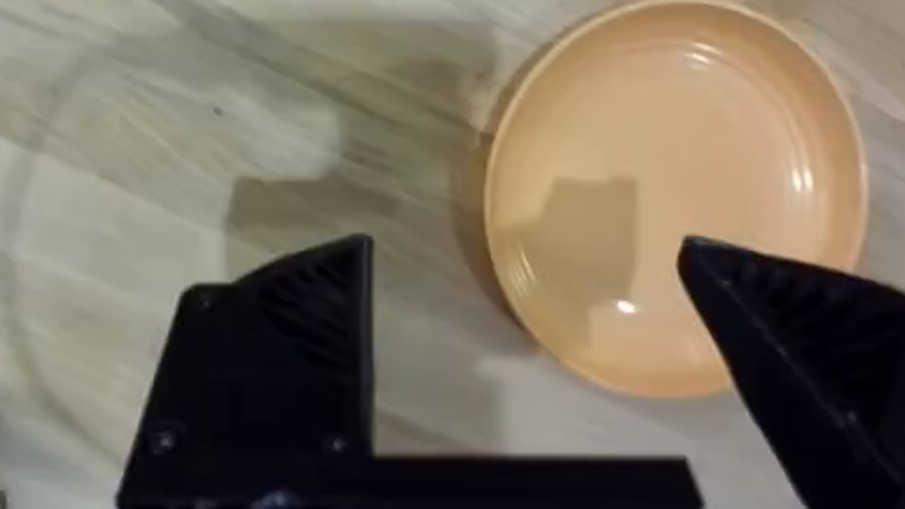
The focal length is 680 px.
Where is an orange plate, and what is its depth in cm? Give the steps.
Position in the image: (675, 135)
Opposite edges: (527, 325), (808, 53)
Size in the image = √((808 − 527)² + (325 − 53)²) = 391 px
Actual size ≈ 18.9 cm
Distance from the camera = focal length × actual size / size in the image = 680 × 18.9 / 391 = 32.9 cm
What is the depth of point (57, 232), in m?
0.307
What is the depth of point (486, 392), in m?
0.325
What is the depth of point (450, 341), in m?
0.323
